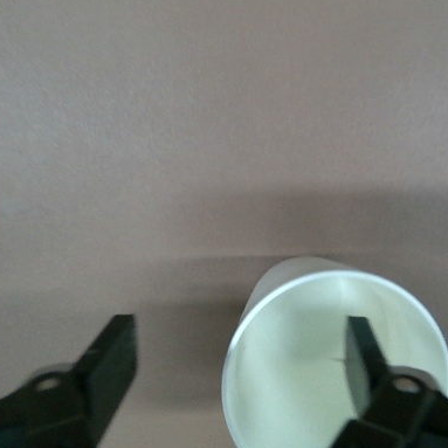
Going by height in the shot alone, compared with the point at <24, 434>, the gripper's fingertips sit higher.
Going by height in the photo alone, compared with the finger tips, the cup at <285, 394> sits lower.
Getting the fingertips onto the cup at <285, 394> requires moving 0.018 meters to the right, 0.038 meters down and 0.034 meters forward.
